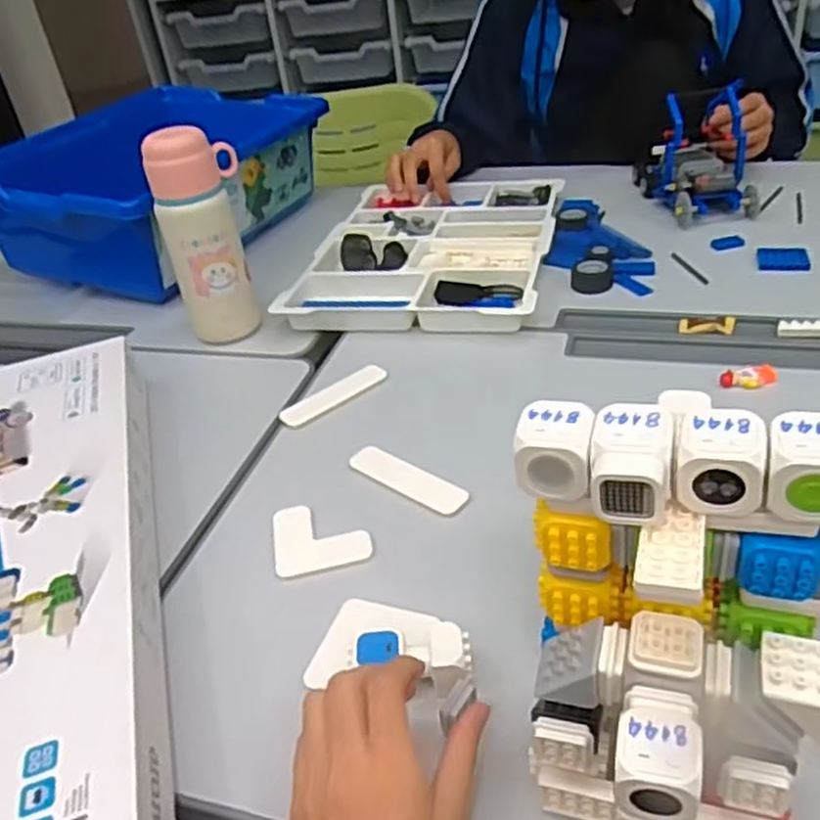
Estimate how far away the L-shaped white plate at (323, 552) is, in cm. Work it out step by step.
Endpoints: (272, 542), (373, 542)
True size ~ 7.2 cm
Size in the image = 373 - 272 = 101 px
Focal length ~ 770 px
Distance from the camera = focal length * true size / size in the image = 770 * 7.2 / 101 = 54.9 cm
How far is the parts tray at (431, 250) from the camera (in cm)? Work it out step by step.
Endpoints: (273, 300), (537, 300)
True size ~ 31.0 cm
Size in the image = 537 - 273 = 264 px
Distance from the camera = focal length * true size / size in the image = 770 * 31.0 / 264 = 90.4 cm
